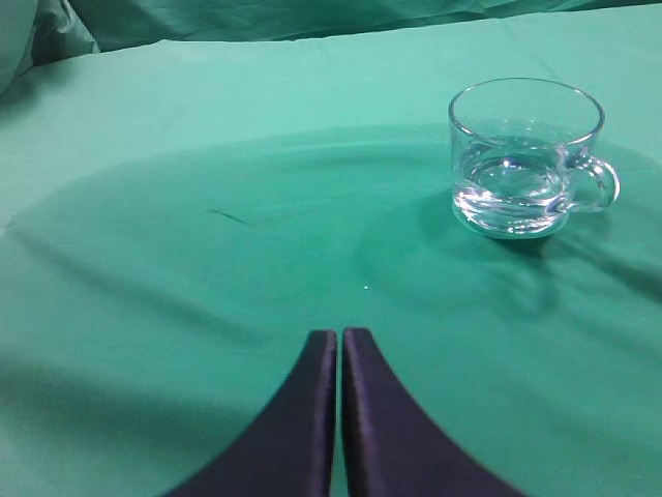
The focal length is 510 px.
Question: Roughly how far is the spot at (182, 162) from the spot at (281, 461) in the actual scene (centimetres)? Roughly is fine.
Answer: Approximately 40 cm.

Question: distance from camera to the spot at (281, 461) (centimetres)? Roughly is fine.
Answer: Approximately 7 cm.

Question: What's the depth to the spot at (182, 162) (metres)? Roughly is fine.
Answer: Approximately 0.44 m.

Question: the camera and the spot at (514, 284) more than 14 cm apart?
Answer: Yes.

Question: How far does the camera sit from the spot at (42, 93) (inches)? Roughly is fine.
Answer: Approximately 22 in.

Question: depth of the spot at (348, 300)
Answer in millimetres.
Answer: Approximately 306 mm.

